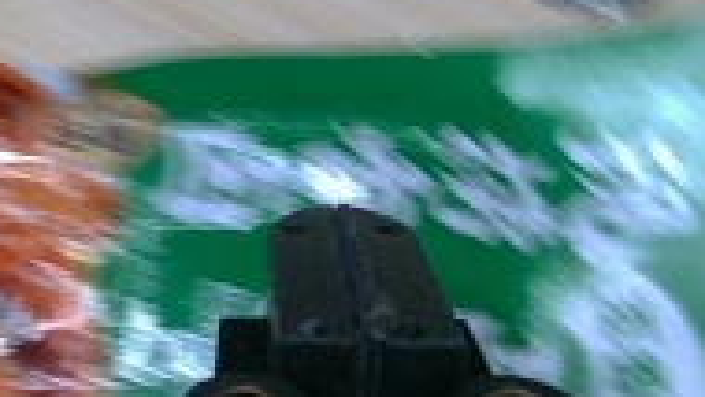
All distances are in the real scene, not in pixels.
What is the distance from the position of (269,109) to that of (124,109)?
31 mm

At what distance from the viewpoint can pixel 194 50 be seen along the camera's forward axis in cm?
18.8

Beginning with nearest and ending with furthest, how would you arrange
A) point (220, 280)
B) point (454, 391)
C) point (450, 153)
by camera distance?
point (454, 391) < point (220, 280) < point (450, 153)

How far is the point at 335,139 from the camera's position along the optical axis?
0.165m

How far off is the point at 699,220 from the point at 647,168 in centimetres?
1.4

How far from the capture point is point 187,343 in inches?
5.50

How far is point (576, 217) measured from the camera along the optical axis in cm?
16.3

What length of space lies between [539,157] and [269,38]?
2.69 inches

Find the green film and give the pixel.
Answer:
[617,228]

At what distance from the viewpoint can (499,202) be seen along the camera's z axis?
0.163 meters

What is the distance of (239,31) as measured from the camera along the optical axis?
19.2 cm

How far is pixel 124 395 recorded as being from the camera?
0.133 metres

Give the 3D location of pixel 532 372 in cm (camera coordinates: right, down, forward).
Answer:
(3.1, 3.1, 14.8)

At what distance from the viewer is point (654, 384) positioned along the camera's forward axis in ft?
0.485

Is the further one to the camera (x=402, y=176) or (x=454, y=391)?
(x=402, y=176)

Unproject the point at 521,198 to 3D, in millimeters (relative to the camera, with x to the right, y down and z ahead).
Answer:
(32, 0, 164)

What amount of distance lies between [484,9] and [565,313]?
0.083 metres

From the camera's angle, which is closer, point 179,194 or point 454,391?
point 454,391
